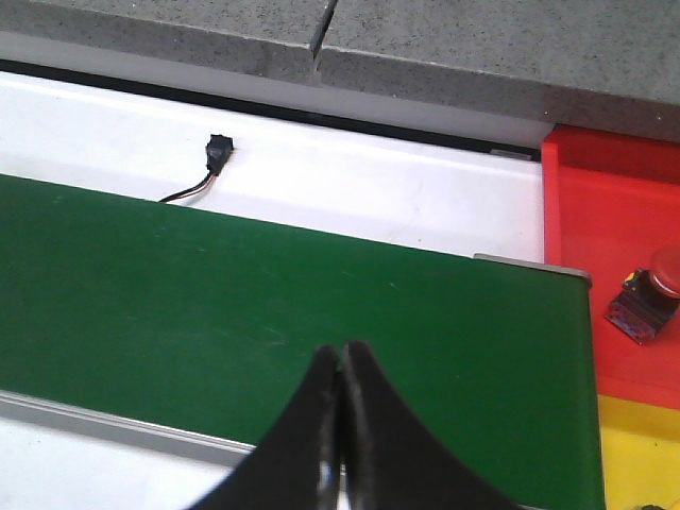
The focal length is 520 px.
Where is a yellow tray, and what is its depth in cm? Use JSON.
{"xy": [641, 432], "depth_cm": 35.9}
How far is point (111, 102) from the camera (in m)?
0.53
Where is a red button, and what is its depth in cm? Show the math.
Pixel: (664, 268)
Opposite edges: (665, 247), (665, 293)
Size in pixels = 293 - 247 = 46 px
Real size ≈ 3.2 cm
Distance from the camera = focal length * real size / size in pixels = 520 * 3.2 / 46 = 36.2 cm
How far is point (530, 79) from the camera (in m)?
0.43
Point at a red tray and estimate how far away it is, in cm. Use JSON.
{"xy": [610, 185], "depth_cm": 49.0}
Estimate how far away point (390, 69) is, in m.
0.45
